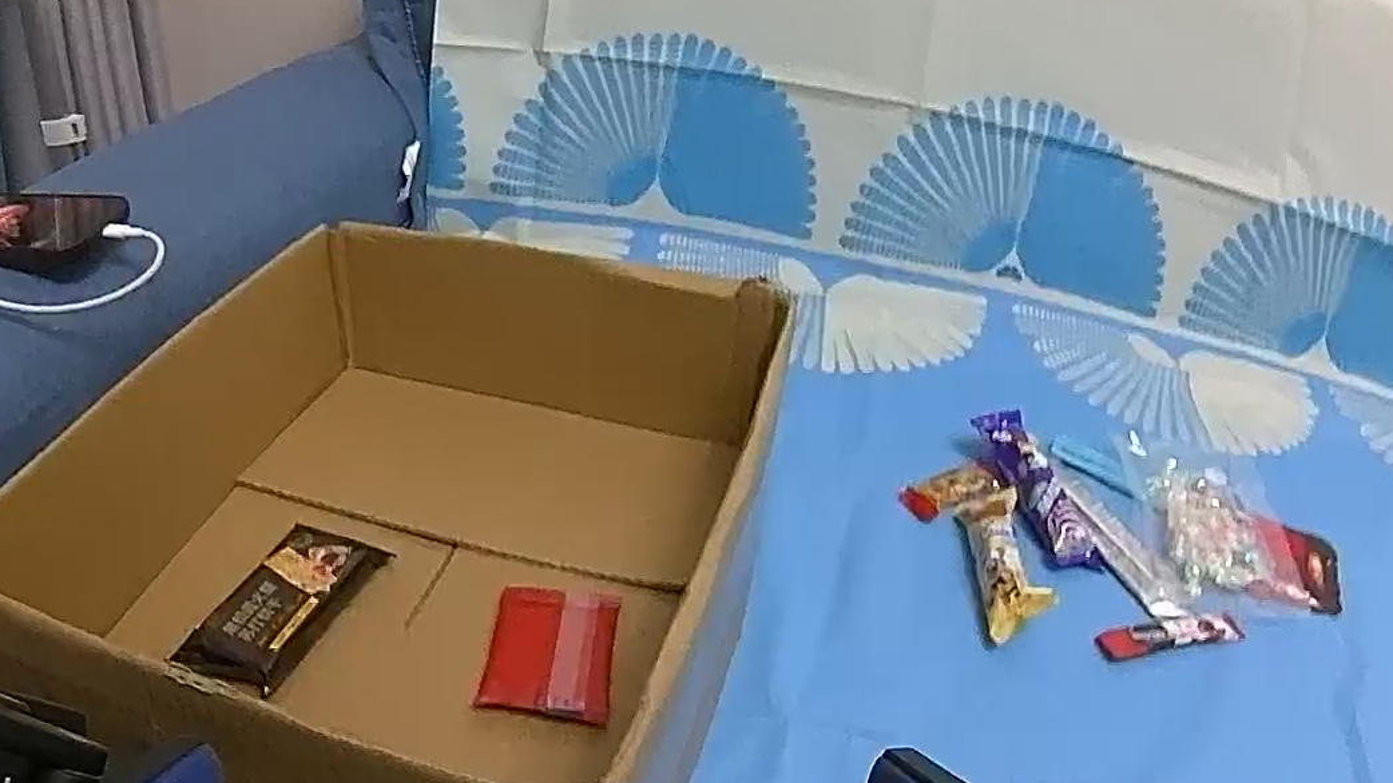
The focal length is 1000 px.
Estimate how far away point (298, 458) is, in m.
0.563
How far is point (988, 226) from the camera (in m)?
0.735
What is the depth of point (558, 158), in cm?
82.1
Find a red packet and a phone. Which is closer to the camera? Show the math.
Red packet: pixel (551, 655), depth ≈ 43.6 cm
Phone: pixel (31, 233), depth ≈ 49.3 cm
Comparison: 43.6 < 49.3
Answer: red packet
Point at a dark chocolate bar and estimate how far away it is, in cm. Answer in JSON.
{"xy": [261, 631], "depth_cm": 42.9}
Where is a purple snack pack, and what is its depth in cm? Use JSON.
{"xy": [1063, 533], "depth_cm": 52.3}
